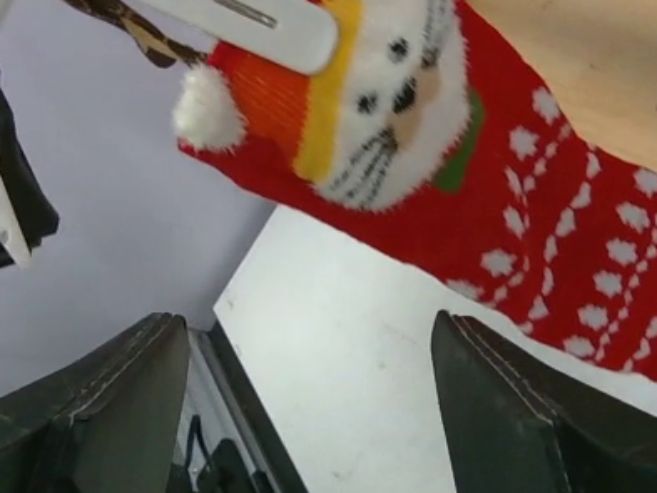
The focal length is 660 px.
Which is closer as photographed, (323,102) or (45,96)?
(323,102)

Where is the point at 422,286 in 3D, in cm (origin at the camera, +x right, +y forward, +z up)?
(8.4, 59.4, -3.6)

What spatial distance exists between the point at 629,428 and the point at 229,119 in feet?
0.34

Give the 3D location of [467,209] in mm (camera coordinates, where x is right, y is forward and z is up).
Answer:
(41, 194, 11)

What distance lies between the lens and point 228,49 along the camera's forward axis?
0.15 meters

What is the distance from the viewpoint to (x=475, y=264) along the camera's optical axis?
0.679ft

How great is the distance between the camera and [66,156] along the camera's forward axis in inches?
27.33

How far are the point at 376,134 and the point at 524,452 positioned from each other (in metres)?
0.10

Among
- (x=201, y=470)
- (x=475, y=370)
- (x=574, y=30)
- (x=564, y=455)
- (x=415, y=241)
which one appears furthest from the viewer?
(x=201, y=470)

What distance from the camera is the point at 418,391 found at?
1.835 feet

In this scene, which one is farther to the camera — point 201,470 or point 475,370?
point 201,470

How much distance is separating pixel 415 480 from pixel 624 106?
0.33 metres

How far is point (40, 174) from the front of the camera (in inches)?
27.26

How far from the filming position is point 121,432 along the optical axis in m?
0.10

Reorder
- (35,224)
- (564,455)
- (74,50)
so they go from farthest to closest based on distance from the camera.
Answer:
(74,50)
(35,224)
(564,455)

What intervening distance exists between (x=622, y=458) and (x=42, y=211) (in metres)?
0.23

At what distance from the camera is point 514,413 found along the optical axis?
95 mm

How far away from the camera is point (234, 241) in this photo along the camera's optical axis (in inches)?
33.07

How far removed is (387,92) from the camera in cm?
16.2

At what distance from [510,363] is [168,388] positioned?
0.232 feet

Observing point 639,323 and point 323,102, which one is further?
point 639,323

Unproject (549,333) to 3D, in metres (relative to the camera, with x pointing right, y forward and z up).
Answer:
(0.079, 0.239, -0.031)
